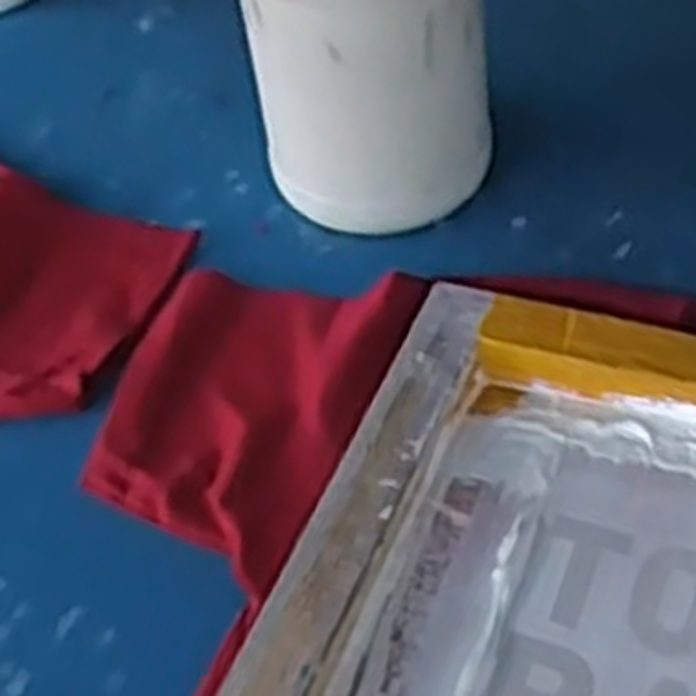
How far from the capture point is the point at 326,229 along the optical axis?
0.905 metres

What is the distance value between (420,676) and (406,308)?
9.53 inches

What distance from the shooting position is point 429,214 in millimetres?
877

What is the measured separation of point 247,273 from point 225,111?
198mm

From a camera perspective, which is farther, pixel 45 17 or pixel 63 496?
pixel 45 17

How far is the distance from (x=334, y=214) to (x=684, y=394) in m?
0.275

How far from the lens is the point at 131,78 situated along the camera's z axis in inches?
41.70

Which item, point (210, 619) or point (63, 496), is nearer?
point (210, 619)

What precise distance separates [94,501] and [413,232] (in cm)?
28.9

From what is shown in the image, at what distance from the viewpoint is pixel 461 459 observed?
2.476 feet

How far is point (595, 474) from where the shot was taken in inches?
28.91

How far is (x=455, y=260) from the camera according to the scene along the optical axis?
0.881 meters

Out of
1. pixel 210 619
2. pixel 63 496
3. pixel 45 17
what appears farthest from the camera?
pixel 45 17

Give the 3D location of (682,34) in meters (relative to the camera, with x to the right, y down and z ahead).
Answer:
(0.263, -0.247, 1.028)

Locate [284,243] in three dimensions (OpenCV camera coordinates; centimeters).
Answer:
(-4.2, -6.9, 89.2)

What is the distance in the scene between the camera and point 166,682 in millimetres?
671

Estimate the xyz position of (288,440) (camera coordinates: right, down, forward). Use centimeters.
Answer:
(-3.4, 5.4, 77.3)

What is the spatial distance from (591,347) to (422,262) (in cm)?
15.7

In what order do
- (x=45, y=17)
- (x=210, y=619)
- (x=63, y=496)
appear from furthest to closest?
(x=45, y=17) → (x=63, y=496) → (x=210, y=619)

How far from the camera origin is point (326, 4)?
0.777 meters

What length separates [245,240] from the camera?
0.896m

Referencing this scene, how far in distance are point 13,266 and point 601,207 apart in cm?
39.5
